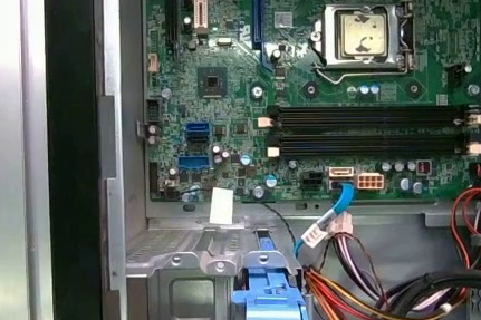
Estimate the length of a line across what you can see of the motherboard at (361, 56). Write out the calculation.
Actual size: about 24.6 cm
Opposite edges: (146, 56), (480, 56)
Size in pixels = 480 - 146 = 334 px
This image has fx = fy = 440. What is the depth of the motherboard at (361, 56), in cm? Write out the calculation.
Distance from the camera = focal length * actual size / size in pixels = 440 * 24.6 / 334 = 32.4 cm
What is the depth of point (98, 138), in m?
0.170
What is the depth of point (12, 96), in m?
0.343
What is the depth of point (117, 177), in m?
0.175
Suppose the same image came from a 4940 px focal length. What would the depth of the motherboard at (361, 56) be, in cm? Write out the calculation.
Distance from the camera = focal length * actual size / size in pixels = 4940 * 24.6 / 334 = 363.8 cm
